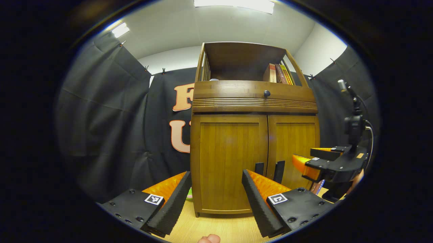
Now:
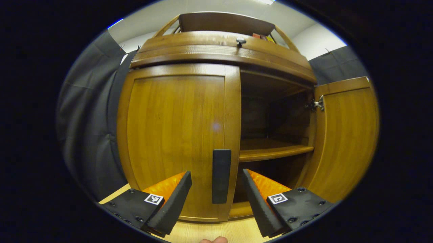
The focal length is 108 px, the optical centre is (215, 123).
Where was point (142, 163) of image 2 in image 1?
[209, 175]
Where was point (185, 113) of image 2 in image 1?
[238, 146]
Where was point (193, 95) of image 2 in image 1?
[242, 135]
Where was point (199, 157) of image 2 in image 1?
[246, 168]
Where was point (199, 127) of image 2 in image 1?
[246, 152]
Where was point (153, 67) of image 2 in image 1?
[212, 115]
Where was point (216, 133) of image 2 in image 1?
[255, 155]
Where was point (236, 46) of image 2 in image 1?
[263, 97]
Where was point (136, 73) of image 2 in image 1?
[200, 118]
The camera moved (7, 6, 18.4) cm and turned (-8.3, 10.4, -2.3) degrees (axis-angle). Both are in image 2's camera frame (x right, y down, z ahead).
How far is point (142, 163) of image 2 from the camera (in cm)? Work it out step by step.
In image 1: (209, 175)
Lens distortion: too large to triangulate
Estimated depth ≈ 18.8 cm
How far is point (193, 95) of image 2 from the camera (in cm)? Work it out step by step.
In image 1: (242, 135)
Lens distortion: too large to triangulate
Estimated depth ≈ 20.5 cm
